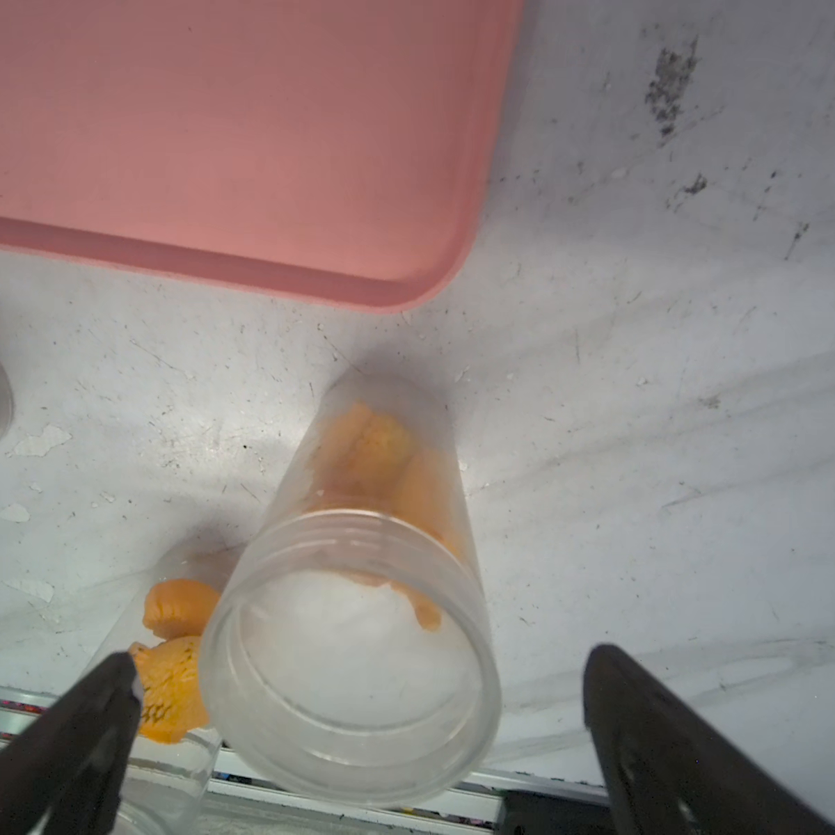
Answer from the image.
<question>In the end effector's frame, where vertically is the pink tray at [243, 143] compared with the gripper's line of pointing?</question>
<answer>up: 3.6 inches</answer>
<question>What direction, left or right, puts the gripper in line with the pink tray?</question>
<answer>left</answer>
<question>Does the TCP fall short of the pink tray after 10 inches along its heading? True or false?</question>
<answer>false</answer>
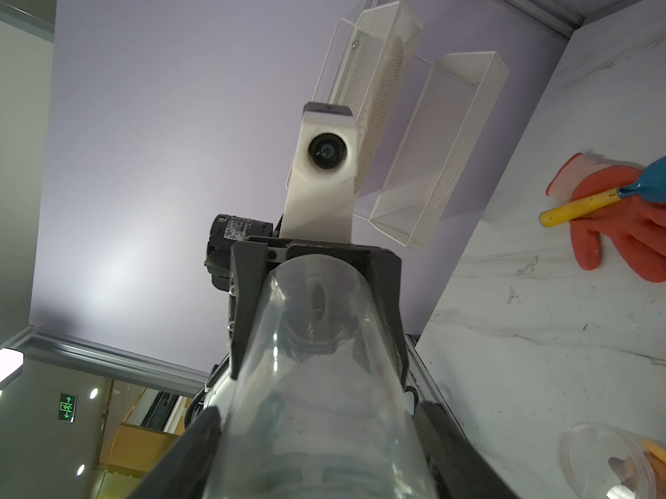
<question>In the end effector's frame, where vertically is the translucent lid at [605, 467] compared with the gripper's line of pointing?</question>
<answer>down: 6.6 inches</answer>
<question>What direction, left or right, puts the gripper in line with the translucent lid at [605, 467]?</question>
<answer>right</answer>
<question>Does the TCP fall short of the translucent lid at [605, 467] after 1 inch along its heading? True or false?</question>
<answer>true</answer>
